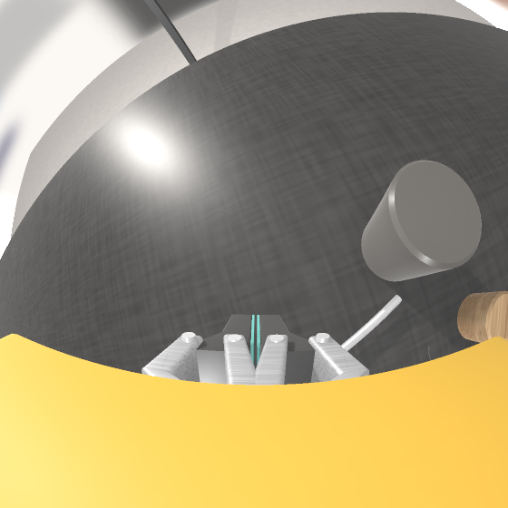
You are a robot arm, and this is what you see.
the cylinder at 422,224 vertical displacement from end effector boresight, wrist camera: Up: 5.1 centimeters
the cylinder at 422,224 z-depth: 5.3 centimeters
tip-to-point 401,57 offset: Right: 13.1 centimeters, up: 21.1 centimeters, forward: 4.6 centimeters
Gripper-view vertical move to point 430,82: Up
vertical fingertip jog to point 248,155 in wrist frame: Up: 9.6 centimeters
